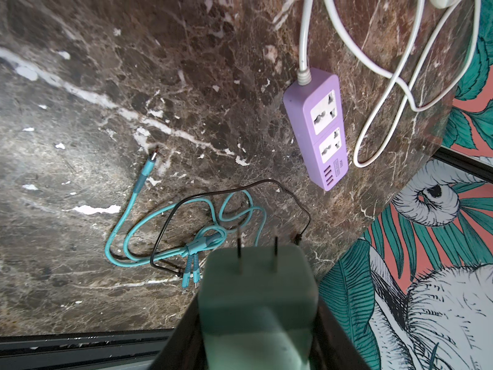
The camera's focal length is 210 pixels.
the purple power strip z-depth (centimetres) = 20
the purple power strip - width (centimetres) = 6
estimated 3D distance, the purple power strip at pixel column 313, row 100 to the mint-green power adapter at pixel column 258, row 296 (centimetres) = 18
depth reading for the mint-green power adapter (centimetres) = 7
